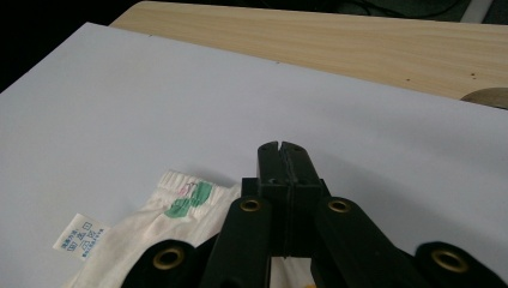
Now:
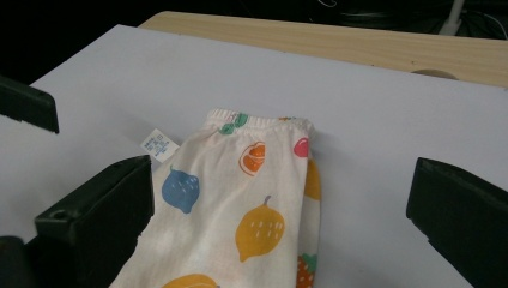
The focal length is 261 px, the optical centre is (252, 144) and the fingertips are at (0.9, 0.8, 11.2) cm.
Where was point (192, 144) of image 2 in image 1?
[117, 239]
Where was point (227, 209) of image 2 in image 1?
out of view
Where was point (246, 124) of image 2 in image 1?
[208, 200]
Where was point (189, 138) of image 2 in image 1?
[115, 229]
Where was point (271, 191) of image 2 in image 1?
out of view
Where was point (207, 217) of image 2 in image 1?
out of view
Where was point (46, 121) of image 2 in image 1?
out of view
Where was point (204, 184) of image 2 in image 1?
out of view
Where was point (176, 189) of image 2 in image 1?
out of view
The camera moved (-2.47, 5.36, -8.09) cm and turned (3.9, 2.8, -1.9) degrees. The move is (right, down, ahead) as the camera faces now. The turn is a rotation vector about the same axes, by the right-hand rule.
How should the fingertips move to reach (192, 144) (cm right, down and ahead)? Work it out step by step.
Match in image 1: (117, 239)
Lens distortion: small
With the camera's turn undone = (117, 239) rotated by (-3.9, -2.8, 1.9) degrees = (93, 258)
Disparity in y = 258 − 144 = 114 px
Pixels from centre = 258 − 144 = 114 px
Depth = (focal length × move down − pixels from centre × move ahead) / disparity = (261 × 5.36 − 114 × (-8.09)) / 114 = (1398.96 − (-922.26)) / 114 = 2321.22 / 114 = 20.4 cm
Right of the camera = (x − centre x) × depth / focal length = (192 − 252) × 20.4 / 261 = -4.7 cm
Down from the camera = (y − centre y) × depth / focal length = (144 − 144) × 20.4 / 261 = 0.0 cm
From the fingertips = (right, down, depth) − fingertips = (-4.7, 0.0, 20.4) − (0.9, 0.8, 11.2) = (-5.6, -0.8, 9.2) cm
Between the fingers? no
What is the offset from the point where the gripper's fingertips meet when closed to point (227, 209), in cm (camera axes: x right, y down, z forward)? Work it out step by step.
Match in image 1: out of view, so can't triangulate
Depth by eye ≈ 17.4 cm
Right of the camera = (x − centre x) × depth / focal length = (227 − 252) × 17.4 / 261 = -1.7 cm
Down from the camera = (y − centre y) × depth / focal length = (209 − 144) × 17.4 / 261 = 4.3 cm
From the fingertips = (right, down, depth) − fingertips = (-1.7, 4.3, 17.4) − (0.9, 0.8, 11.2) = (-2.6, 3.5, 6.2) cm
Between the fingers? no
